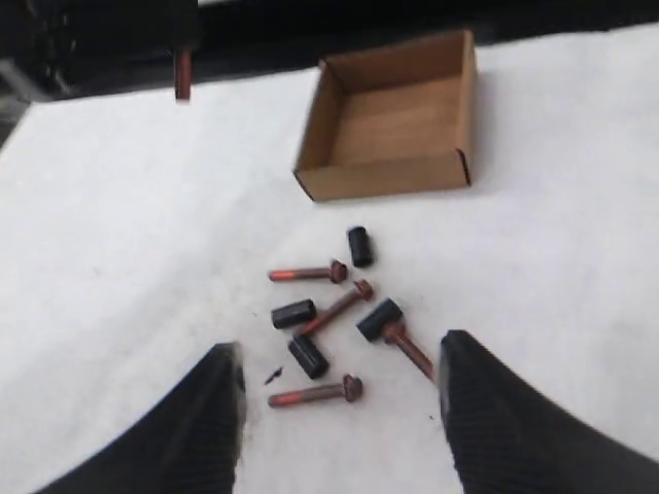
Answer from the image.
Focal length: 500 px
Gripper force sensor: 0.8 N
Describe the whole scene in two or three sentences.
An open, empty-looking brown box sits toward the back of a white surface. In front of it are scattered reddish bolt-like pieces and short black cylinders. Dark gripper fingers reach in from the bottom edge, and the background at the top is dark.
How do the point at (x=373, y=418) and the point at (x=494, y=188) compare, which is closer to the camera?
the point at (x=373, y=418)
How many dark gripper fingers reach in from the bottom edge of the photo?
Two fingers
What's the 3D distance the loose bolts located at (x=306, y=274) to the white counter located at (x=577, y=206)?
221 mm
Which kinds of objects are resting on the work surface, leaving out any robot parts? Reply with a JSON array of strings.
["open brown box", "reddish bolt-like pieces", "short black cylinders"]
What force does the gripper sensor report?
The gripper force sensor reports 0.8 N.
